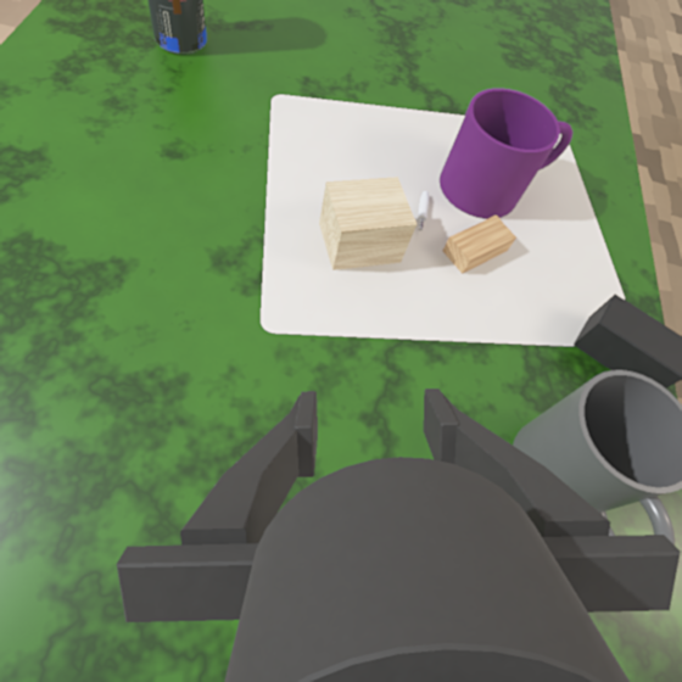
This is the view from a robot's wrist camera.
Operator: What's the spacing between the jaw tips and the plug? Measure in mm. Number only.
Robot: 316
Operator: Needed: the hand-frame displacement taking the fingertips to the block at x=479, y=244. Measure in mm. Number only. Use signs: + is right and up and forward.
Robot: [109, 39, 268]
Operator: Measure the gap from the fingertips to the block at x=365, y=222. Measure in mm. Number only.
Robot: 233
Operator: Can you tell me the distance from the gripper's fingers to the block at x=632, y=342? Measure in mm. Number only.
Robot: 291
